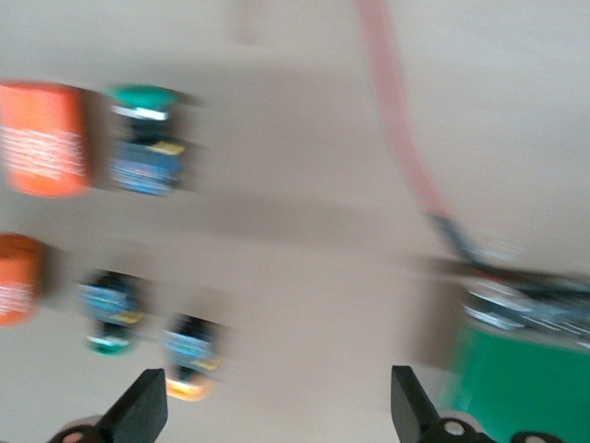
How far off is the spot at (x=103, y=345) from whoever took this picture? [cm] Format: JSON

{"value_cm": 37.5}

How far into the scene is the spot at (x=318, y=122), counting from the camera? [cm] Format: JSON

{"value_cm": 28.9}

Which one's further back, the spot at (x=281, y=212) or the spot at (x=377, y=397)? Format: JSON

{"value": "spot at (x=377, y=397)"}

Depth check: which is nearer the camera, the spot at (x=331, y=24) or the spot at (x=376, y=305)? Format: JSON

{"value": "spot at (x=331, y=24)"}

Could you work out the distance between the spot at (x=377, y=397) and the spot at (x=103, y=345)? [cm] Format: JSON

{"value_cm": 27.9}

